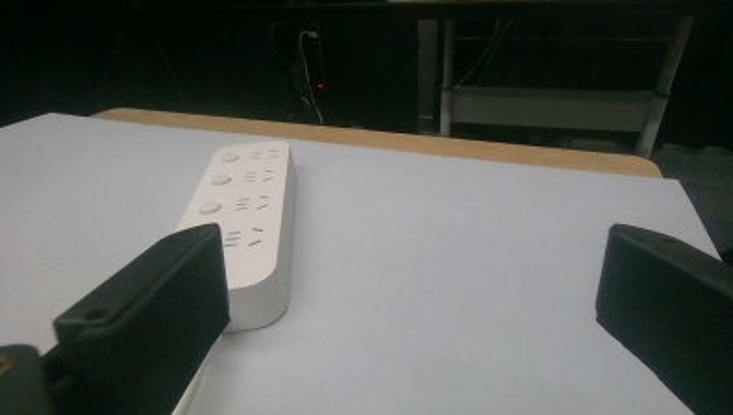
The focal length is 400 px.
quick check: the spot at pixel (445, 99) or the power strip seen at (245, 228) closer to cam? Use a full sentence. Weighing the spot at pixel (445, 99) against the power strip seen at (245, 228) for camera distance, the nearer is the power strip seen at (245, 228).
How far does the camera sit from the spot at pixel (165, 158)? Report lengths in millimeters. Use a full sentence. The z-distance from the camera to the spot at pixel (165, 158) is 444 millimeters.
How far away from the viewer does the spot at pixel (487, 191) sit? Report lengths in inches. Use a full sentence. The distance between the lens and the spot at pixel (487, 191) is 13.5 inches.
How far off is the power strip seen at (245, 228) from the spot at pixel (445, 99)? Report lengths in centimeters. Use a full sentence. Going straight from the spot at pixel (445, 99) to the power strip seen at (245, 228) covers 166.0 centimeters.
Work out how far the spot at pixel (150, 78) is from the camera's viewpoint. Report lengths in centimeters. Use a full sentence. The spot at pixel (150, 78) is at a depth of 137.8 centimeters.
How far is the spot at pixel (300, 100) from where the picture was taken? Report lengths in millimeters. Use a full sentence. Relative to the camera, the spot at pixel (300, 100) sits at a depth of 2078 millimeters.
